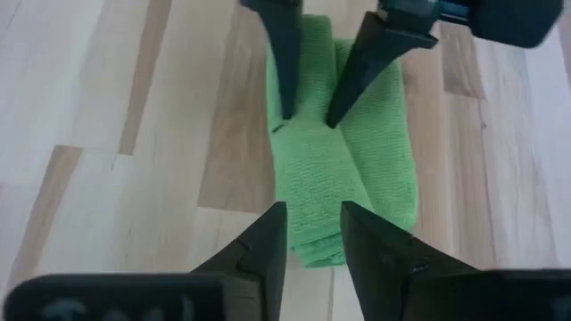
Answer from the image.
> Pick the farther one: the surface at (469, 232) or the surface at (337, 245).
The surface at (469, 232), it's more distant.
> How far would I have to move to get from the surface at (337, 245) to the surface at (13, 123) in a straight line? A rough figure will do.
I'd say 21 centimetres.
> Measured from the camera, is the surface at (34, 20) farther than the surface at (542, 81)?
no
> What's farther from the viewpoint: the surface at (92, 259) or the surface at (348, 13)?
My answer is the surface at (348, 13).
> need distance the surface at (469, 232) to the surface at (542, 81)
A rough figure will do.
They're about 17 centimetres apart.
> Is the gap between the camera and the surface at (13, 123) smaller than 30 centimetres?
yes
